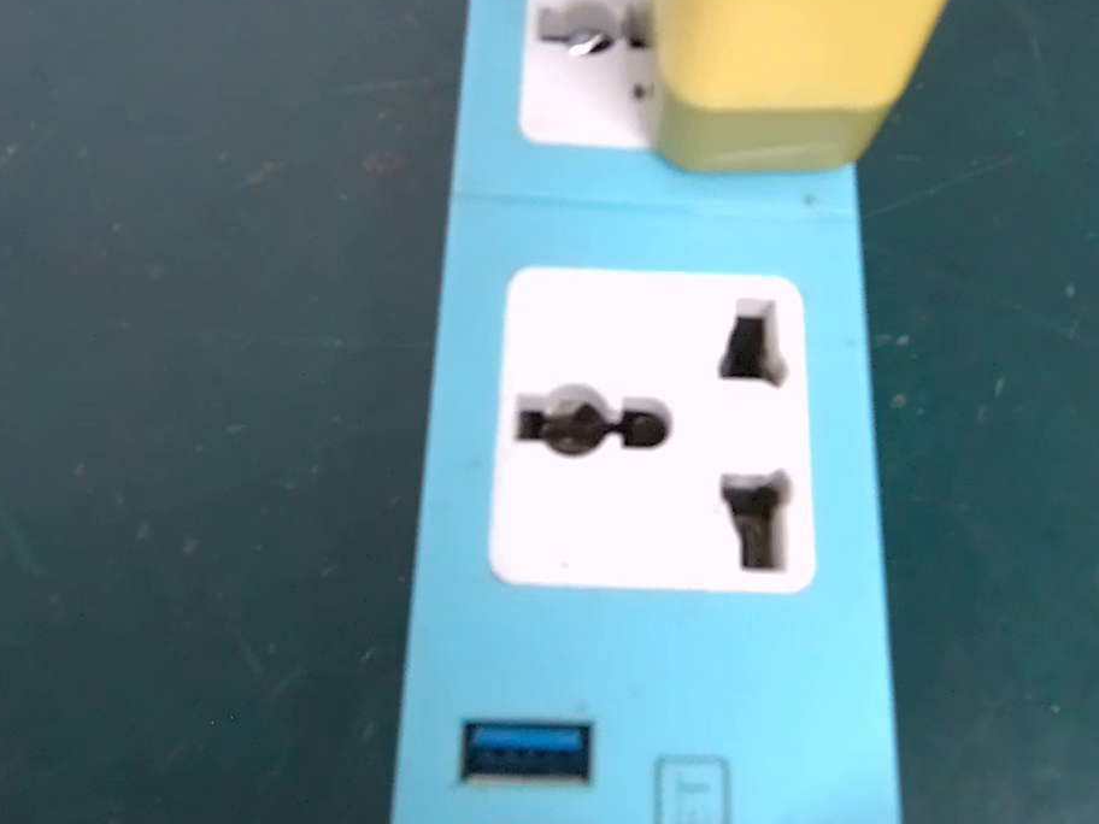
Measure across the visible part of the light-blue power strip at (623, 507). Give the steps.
Actual size ~ 4.9 cm
Edge pixels: (421, 507), (877, 507)
Size in the image = 877 - 421 = 456 px
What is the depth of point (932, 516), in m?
0.109
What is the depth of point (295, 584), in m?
0.117
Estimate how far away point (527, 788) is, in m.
0.078
